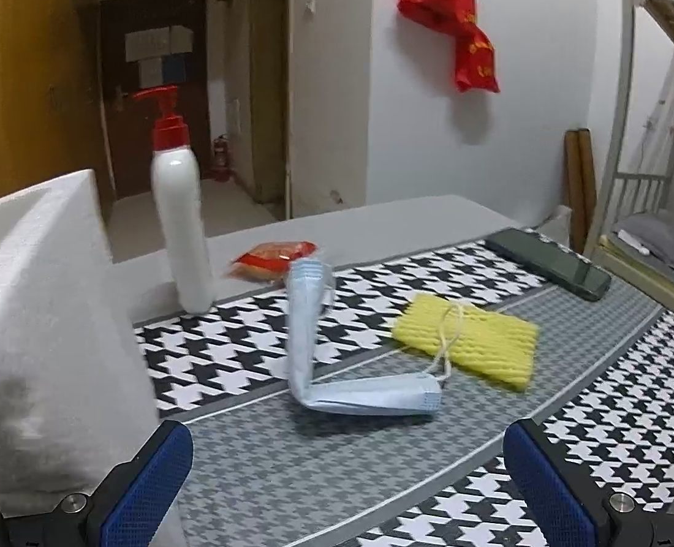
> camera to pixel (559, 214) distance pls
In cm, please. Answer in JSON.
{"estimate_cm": 188.4}
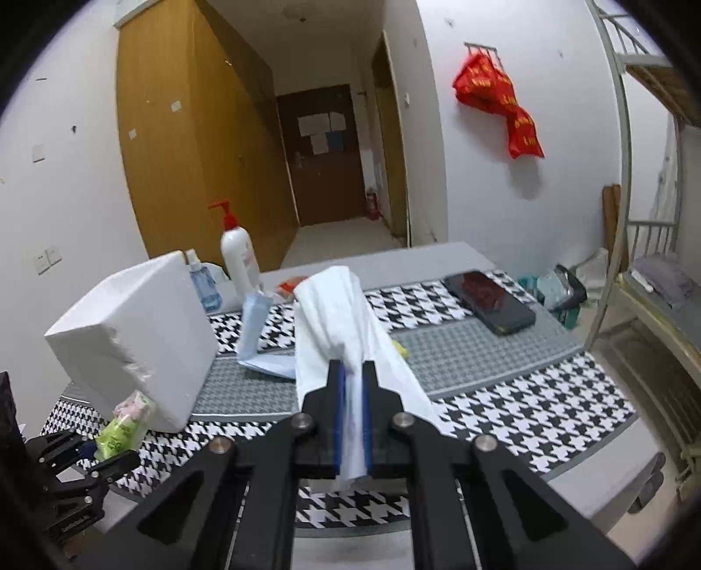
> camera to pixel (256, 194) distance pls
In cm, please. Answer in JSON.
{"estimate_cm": 211.9}
